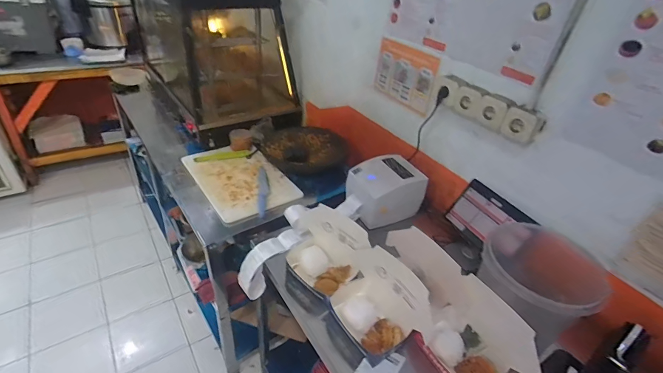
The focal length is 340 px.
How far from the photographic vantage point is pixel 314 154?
139.9 cm

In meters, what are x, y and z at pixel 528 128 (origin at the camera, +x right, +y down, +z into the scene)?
(0.492, -0.144, 0.847)

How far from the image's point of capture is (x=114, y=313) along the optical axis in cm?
173.9

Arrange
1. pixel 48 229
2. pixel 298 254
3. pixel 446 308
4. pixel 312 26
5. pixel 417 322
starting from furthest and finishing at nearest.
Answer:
pixel 48 229, pixel 312 26, pixel 298 254, pixel 446 308, pixel 417 322

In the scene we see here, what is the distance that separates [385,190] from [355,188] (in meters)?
0.101

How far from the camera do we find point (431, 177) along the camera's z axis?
1.211 m

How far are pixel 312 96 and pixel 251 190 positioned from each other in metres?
0.566

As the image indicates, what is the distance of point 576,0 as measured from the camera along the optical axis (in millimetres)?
715

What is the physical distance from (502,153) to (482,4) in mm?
425

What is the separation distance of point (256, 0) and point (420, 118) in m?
0.744

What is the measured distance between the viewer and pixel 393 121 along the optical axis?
4.378 feet

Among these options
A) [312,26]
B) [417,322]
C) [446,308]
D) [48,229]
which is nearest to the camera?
[417,322]

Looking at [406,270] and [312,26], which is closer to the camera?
[406,270]

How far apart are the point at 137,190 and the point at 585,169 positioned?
2.584 m

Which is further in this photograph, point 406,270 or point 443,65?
point 443,65

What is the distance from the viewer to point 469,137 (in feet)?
3.394

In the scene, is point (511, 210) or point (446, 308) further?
point (511, 210)

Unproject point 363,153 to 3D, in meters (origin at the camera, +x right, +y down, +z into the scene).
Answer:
(0.131, -0.138, 1.398)

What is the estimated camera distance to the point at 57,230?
6.863 ft

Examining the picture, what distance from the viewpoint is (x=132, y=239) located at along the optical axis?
210.5cm

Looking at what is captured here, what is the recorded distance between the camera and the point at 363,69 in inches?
53.15

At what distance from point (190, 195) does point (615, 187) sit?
4.024ft

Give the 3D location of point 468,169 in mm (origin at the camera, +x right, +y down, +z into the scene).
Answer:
(455, -56, 1125)
